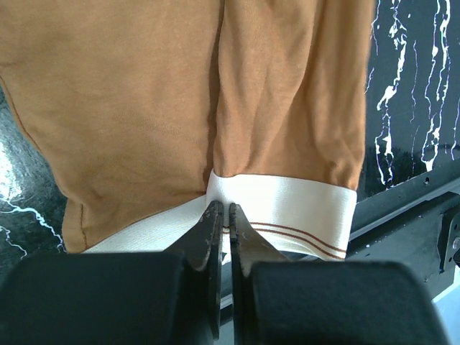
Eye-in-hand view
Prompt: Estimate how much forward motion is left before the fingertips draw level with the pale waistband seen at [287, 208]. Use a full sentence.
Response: The forward distance from the fingertips along the gripper's pointing direction to the pale waistband seen at [287, 208] is 1.0 cm.

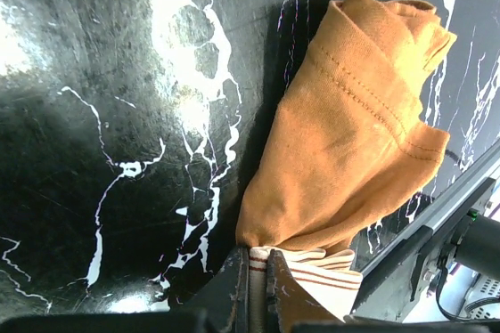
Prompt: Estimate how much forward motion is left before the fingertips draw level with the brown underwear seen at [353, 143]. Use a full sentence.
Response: The forward distance from the fingertips along the gripper's pointing direction to the brown underwear seen at [353, 143] is 2.3 cm.

